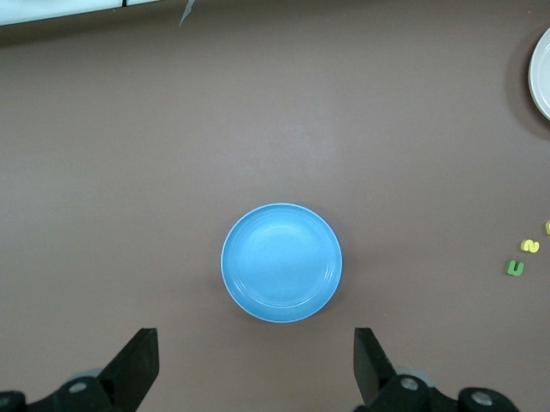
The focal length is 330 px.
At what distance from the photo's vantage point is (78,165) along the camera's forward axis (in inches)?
22.30

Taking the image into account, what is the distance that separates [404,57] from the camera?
1.796 feet

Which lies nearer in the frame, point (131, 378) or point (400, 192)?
point (131, 378)

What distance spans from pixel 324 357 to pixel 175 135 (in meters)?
0.456

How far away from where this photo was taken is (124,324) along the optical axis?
0.575 meters

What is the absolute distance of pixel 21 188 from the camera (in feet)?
1.871

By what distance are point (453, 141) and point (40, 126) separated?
69.9 centimetres

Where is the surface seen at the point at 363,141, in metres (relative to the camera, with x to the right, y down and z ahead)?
(0.142, -0.115, 0.554)

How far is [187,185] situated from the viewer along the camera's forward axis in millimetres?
564

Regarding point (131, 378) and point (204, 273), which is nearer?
point (131, 378)

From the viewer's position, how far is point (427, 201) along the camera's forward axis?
0.556m

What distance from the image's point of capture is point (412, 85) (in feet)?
1.801

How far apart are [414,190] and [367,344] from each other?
474mm

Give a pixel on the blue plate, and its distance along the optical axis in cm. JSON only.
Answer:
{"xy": [283, 263], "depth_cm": 55.9}

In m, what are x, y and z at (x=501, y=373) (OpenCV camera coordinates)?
(0.382, 0.280, 0.563)

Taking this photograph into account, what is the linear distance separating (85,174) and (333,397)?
0.574m

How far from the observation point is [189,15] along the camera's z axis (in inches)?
21.76

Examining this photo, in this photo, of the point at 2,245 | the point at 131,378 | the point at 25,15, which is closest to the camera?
the point at 131,378
